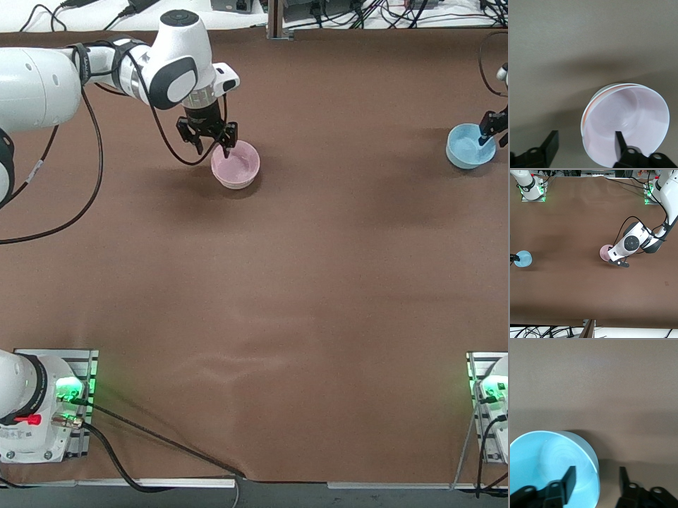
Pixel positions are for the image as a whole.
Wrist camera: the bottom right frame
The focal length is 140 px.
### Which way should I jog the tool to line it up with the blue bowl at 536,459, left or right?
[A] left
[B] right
[A] left

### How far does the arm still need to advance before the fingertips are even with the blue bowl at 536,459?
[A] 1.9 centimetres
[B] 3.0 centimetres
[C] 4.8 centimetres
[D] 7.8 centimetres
[B] 3.0 centimetres

